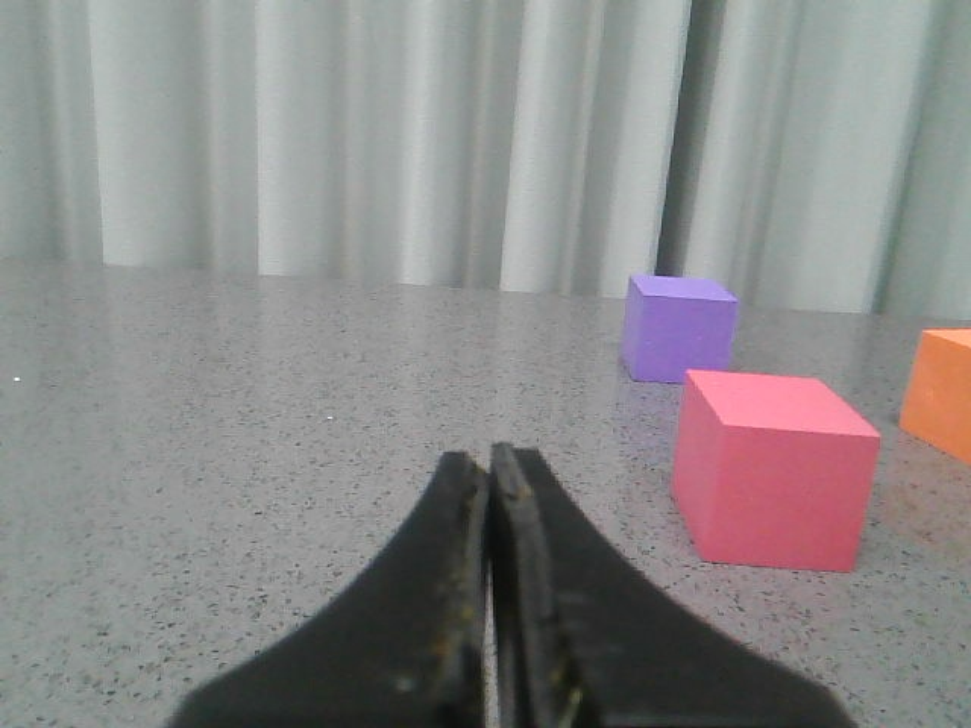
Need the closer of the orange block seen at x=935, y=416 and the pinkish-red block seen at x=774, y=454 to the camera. the pinkish-red block
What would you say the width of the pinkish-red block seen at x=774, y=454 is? 3.1 in
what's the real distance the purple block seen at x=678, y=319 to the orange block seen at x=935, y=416 5.9 in
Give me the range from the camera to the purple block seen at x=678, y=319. 18.7 in
